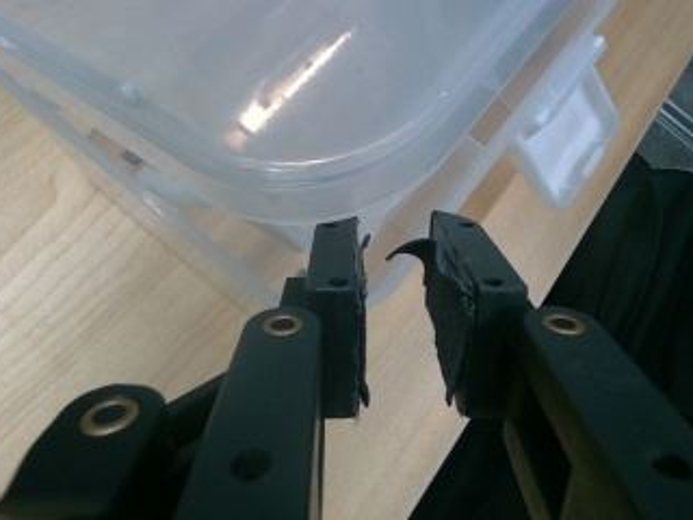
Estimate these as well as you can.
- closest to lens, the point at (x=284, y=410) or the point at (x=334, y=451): the point at (x=284, y=410)
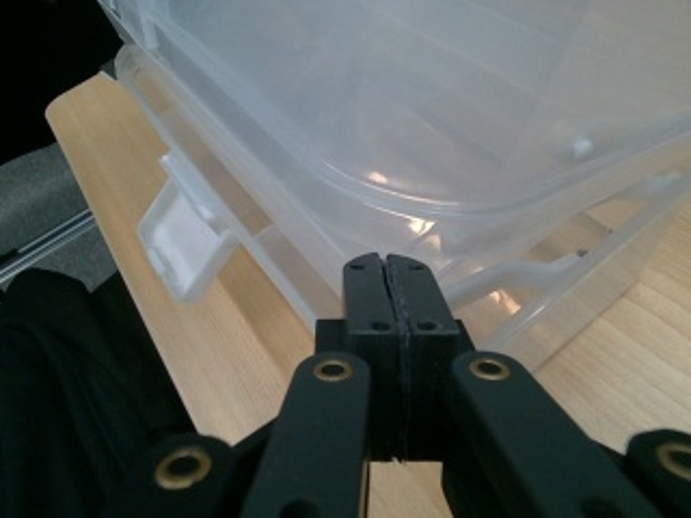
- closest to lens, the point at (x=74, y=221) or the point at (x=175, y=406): the point at (x=175, y=406)
